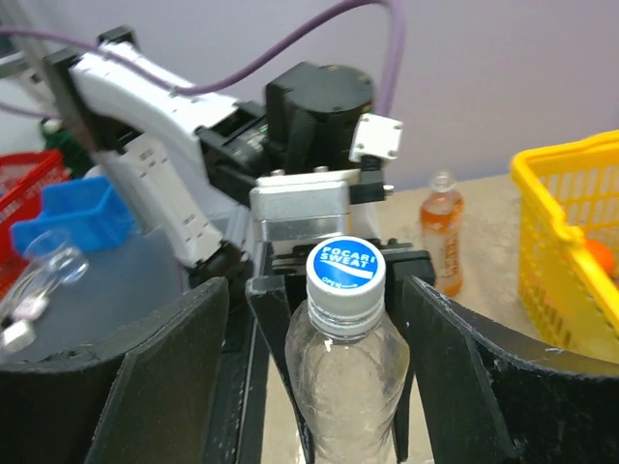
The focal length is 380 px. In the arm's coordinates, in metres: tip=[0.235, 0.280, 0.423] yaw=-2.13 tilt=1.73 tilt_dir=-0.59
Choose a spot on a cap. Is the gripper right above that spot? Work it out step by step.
Cap: pixel (346, 266)
Going straight down, the gripper lands at: (313, 283)
Offset right in the picture ≈ 0.015 m
Offset up in the picture ≈ -0.003 m
Picture right, in the arm's axes = (cos(yaw), sin(yaw)) = (cos(-2.13), sin(-2.13)) = (-0.531, -0.848)
Picture up, in the arm's axes = (-sin(yaw), cos(yaw)) = (0.848, -0.531)
Move = offset right · picture right + offset up · picture up = 0.015 · (-0.531, -0.848) + (-0.003) · (0.848, -0.531) = (-0.011, -0.011) m
Goal = tip + move = (0.235, 0.280) + (-0.011, -0.011) = (0.224, 0.269) m
Length of the move = √((-0.011)² + (-0.011)²) = 0.016 m
Lined up (within 0.02 m)? 0.016 < 0.02, so yes
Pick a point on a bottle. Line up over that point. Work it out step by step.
Bottle: pixel (441, 208)
Going straight down, the gripper lands at: (313, 283)
Offset right in the picture ≈ 0.126 m
Offset up in the picture ≈ 0.303 m
Picture right, in the arm's axes = (cos(yaw), sin(yaw)) = (cos(-2.13), sin(-2.13)) = (-0.531, -0.848)
Picture up, in the arm's axes = (-sin(yaw), cos(yaw)) = (0.848, -0.531)
Move = offset right · picture right + offset up · picture up = 0.126 · (-0.531, -0.848) + 0.303 · (0.848, -0.531) = (0.190, -0.268) m
Goal = tip + move = (0.235, 0.280) + (0.190, -0.268) = (0.425, 0.012) m
Length of the move = √(0.190² + (-0.268)²) = 0.329 m
Lined up already (within 0.02 m)? 0.329 ≥ 0.02, so no
